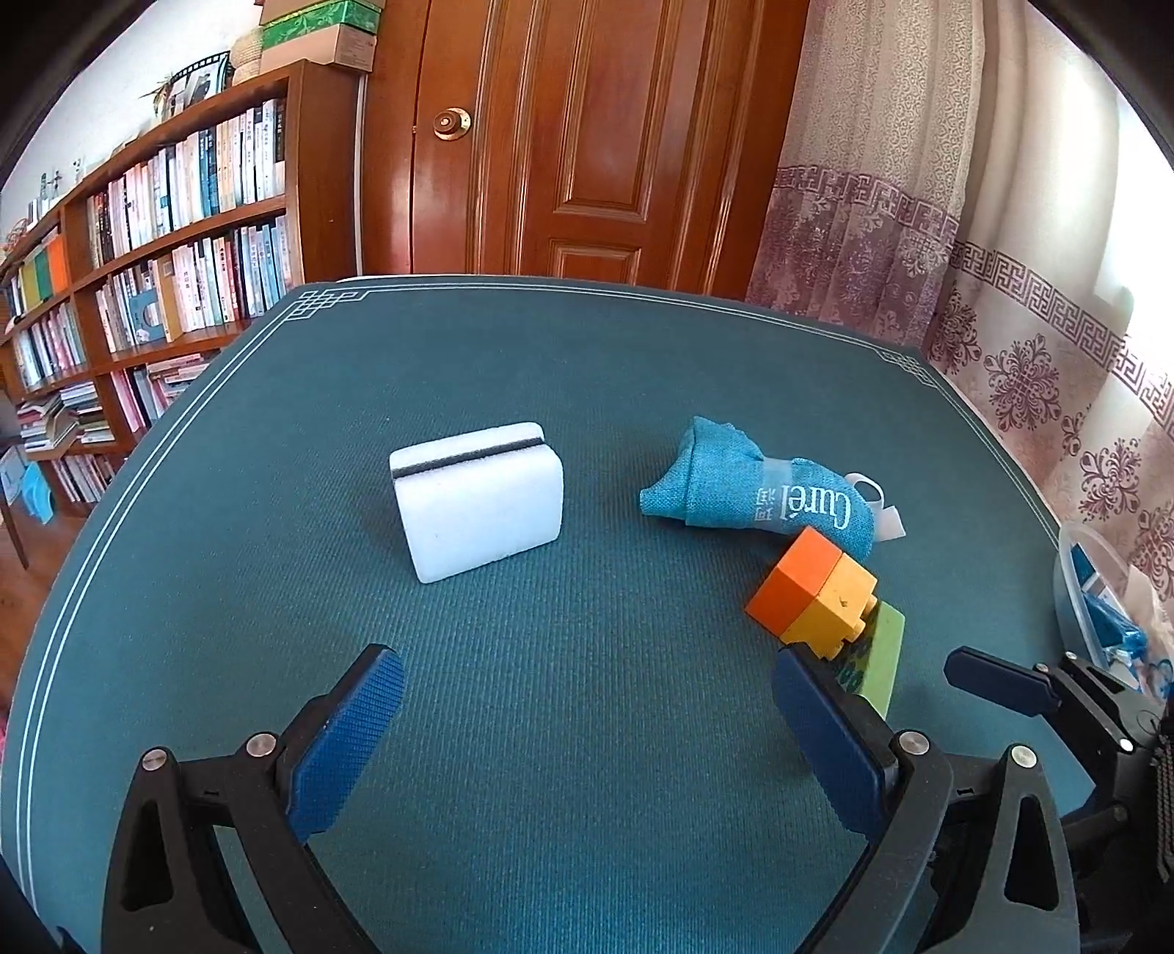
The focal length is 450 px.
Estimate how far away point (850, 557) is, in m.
0.17
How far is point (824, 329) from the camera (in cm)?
43.3
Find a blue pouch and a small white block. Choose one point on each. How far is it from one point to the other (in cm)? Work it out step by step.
Blue pouch: at (719, 481), depth ≈ 17.5 cm
Small white block: at (478, 498), depth ≈ 15.0 cm
Gap across the image ≈ 9.0 cm
Depth gap = 17.5 - 15.0 = 2.5 cm
Distance = sqrt(gap across the image^2 + depth gap^2) = sqrt(9.0^2 + 2.5^2) = 9.3 cm
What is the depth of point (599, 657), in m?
0.15
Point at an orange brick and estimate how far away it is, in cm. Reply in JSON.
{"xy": [808, 561], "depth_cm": 15.5}
